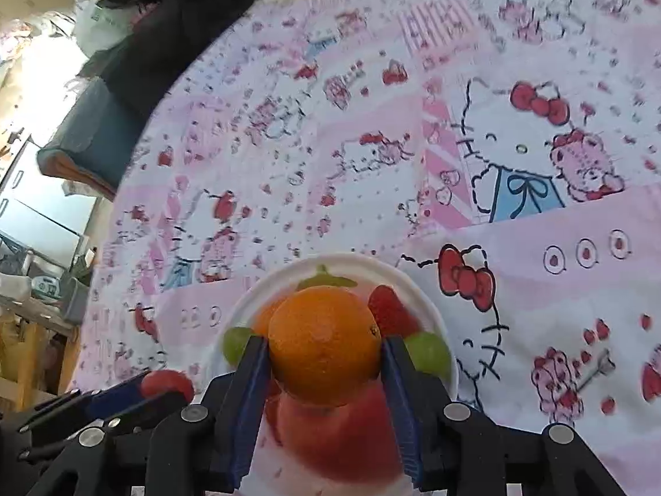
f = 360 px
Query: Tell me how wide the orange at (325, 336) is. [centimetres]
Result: 3.7 cm
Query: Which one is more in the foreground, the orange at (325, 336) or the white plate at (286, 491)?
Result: The orange
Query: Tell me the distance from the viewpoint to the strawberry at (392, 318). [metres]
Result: 0.207 m
